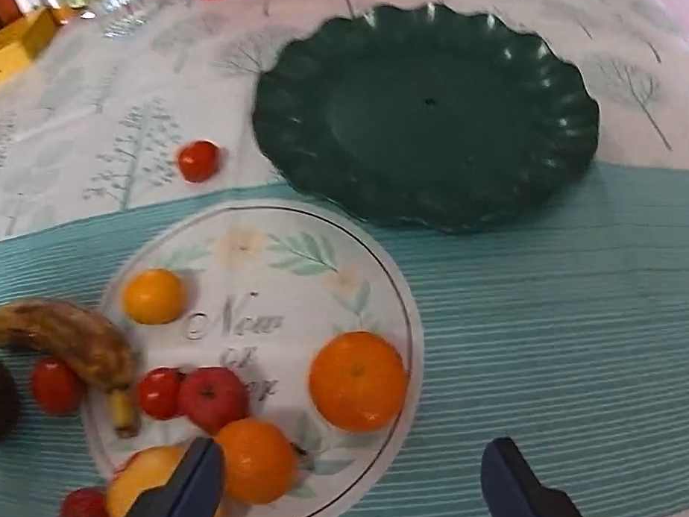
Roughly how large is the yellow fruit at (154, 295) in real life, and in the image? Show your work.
Actual size ≈ 3.1 cm
Edge pixels: (154, 268), (154, 324)
Apparent size = 324 - 268 = 56 px
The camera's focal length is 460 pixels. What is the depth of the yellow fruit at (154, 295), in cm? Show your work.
Depth = focal length · actual size / apparent size = 460 · 3.1 / 56 = 25.5 cm
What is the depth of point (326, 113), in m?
0.30
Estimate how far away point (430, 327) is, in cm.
23.6
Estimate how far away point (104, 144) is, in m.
0.33
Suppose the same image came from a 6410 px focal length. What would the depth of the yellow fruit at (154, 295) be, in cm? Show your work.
Depth = focal length · actual size / apparent size = 6410 · 3.1 / 56 = 354.8 cm
